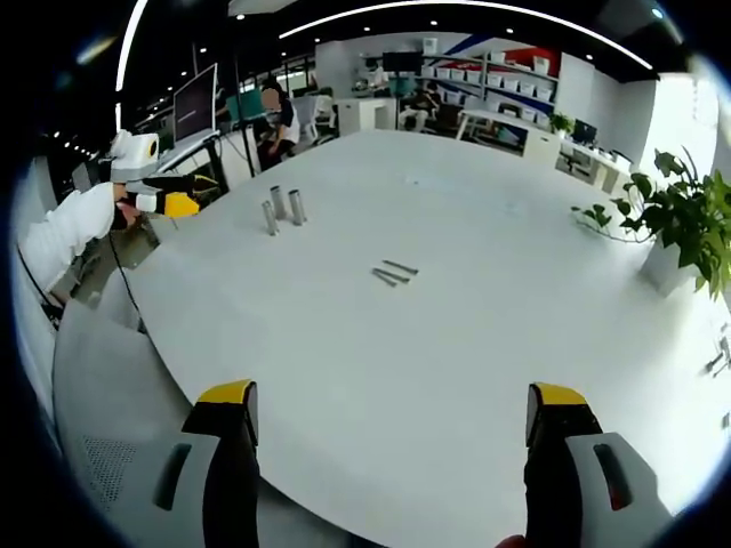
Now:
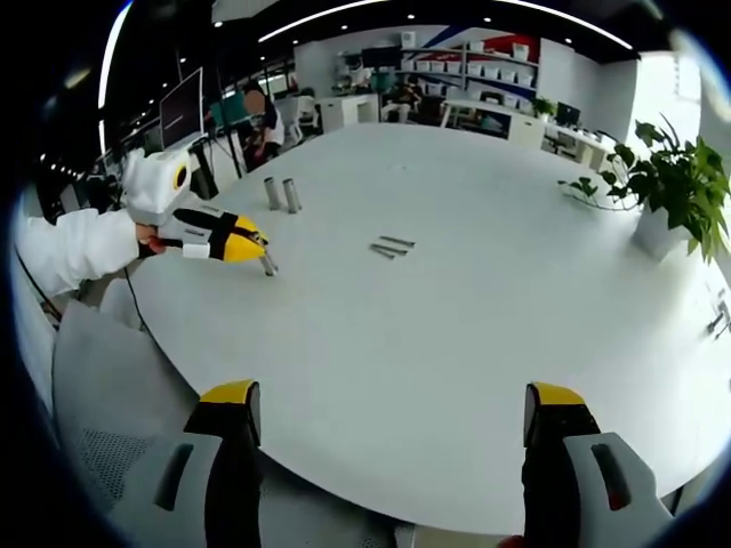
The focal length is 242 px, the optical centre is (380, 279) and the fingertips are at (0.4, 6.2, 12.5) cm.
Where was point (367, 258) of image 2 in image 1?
[369, 283]
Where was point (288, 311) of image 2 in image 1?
[286, 329]
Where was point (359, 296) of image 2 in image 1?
[357, 323]
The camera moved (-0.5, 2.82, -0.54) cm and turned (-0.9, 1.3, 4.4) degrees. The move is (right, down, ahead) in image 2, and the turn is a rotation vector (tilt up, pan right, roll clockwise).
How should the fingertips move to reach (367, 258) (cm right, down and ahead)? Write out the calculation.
Same point in image 1: (369, 283)
Lens distortion: small
Without the rotation = (369, 283) rotated by (0.9, -1.3, -4.4) degrees = (364, 280)
Shift in y = 280 − 258 = 22 px
Pixels from centre = 280 − 279 = 1 px
Depth = (focal length × move down − pixels from centre × move ahead) ÷ shift = (242 × 2.82 − 1 × (-0.54)) ÷ 22 = (682.44 − (-0.54)) ÷ 22 = 682.98 ÷ 22 = 31.0 cm
Right of the camera = (x − centre x) × depth ÷ focal length = (367 − 380) × 31.0 ÷ 242 = -1.7 cm
Down from the camera = (y − centre y) × depth ÷ focal length = (258 − 279) × 31.0 ÷ 242 = -2.7 cm
From the fingertips = (right, down, depth) − fingertips = (-1.7, -2.7, 31.0) − (0.4, 6.2, 12.5) = (-2.1, -8.9, 18.5) cm
If I closed now, would that point be between the fingertips? no
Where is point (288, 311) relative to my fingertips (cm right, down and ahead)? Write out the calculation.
Same point in image 1: (286, 329)
Lens distortion: too large to triangulate
Estimated depth ≈ 26.5 cm
Right of the camera ≈ -10.6 cm
Down from the camera ≈ 3.7 cm
From the fingertips = (right, down, depth) − fingertips = (-10.6, 3.7, 26.5) − (0.4, 6.2, 12.5) = (-11.0, -2.5, 14.0) cm
If I closed now, would that point be between the fingertips? no
